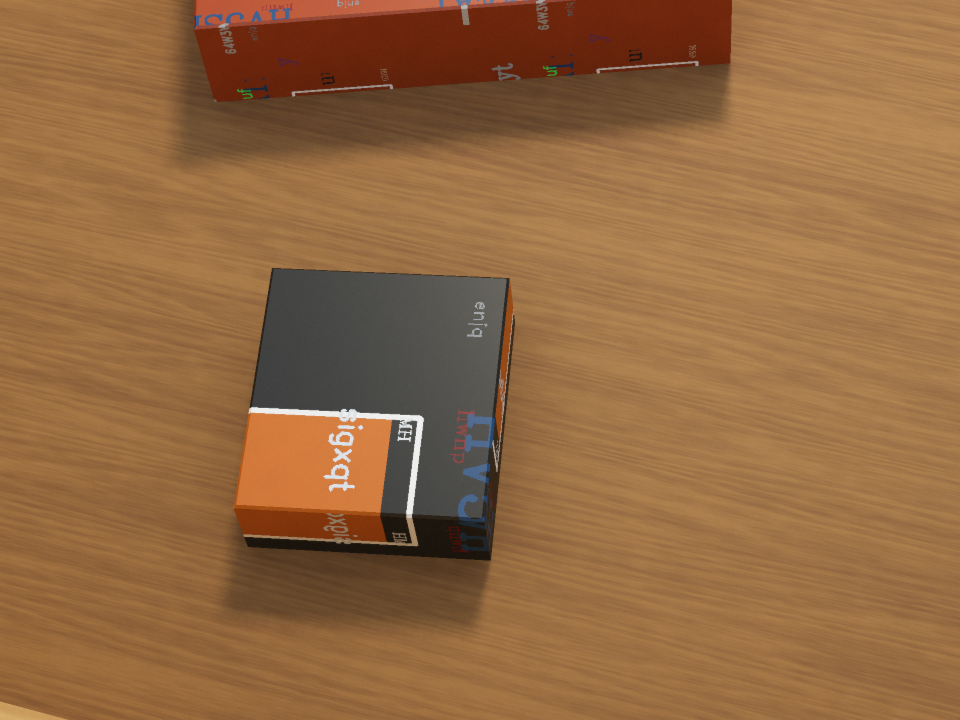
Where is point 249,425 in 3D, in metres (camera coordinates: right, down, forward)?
(-0.067, 0.019, 0.704)

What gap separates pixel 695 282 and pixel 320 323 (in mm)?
118

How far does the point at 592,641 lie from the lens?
2.274 ft

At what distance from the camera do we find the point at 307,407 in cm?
70.6

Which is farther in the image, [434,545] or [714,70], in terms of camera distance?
[714,70]

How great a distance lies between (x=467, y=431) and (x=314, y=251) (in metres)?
0.10

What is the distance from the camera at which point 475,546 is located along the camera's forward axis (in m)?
0.70

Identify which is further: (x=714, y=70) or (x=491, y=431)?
(x=714, y=70)

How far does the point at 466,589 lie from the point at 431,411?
53mm

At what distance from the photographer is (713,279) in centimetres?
74.9

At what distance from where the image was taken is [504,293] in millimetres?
720

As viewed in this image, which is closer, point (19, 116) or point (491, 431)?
point (491, 431)

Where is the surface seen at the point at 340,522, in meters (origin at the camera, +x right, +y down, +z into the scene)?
(-0.040, 0.047, 0.694)

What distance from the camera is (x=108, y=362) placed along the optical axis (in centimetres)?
75.1

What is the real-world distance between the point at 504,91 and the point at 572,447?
0.13 metres

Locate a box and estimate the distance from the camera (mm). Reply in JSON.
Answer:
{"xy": [377, 414], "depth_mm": 703}

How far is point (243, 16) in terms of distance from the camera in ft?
2.50

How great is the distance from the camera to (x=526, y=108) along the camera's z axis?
2.579 feet
